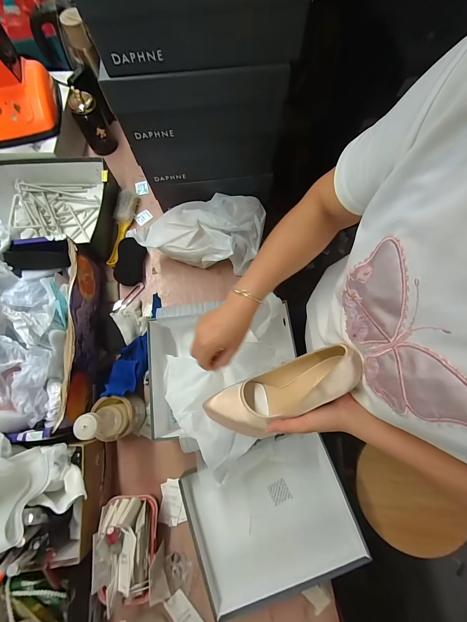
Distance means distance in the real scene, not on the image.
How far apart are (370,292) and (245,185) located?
19.93 inches

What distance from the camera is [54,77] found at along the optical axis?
0.73 metres

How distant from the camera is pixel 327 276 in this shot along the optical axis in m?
0.48

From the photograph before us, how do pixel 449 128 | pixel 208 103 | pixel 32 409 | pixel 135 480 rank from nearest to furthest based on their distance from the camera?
pixel 449 128 → pixel 208 103 → pixel 32 409 → pixel 135 480

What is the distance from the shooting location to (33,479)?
460mm

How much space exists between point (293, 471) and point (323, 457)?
71 mm

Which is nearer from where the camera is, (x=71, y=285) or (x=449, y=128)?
(x=449, y=128)

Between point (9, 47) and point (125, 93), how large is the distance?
488 millimetres

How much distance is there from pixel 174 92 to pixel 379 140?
343mm

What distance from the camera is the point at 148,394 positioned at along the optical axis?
614mm

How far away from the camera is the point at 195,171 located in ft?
1.96

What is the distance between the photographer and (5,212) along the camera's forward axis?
0.75 metres

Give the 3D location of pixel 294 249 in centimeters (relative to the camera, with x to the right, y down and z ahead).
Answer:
(9.0, -9.1, 39.4)

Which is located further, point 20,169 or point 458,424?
point 20,169

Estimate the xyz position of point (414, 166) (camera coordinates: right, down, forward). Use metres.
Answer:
(0.152, -0.121, 0.222)

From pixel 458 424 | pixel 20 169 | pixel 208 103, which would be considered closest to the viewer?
pixel 458 424

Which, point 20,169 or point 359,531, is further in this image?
point 20,169

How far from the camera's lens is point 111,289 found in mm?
683

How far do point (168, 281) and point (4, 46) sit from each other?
64.5cm

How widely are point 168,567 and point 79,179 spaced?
3.099ft

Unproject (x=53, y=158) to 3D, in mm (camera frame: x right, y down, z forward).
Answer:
(-461, -392, 679)

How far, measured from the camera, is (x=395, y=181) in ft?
0.79

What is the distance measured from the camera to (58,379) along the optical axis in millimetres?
516
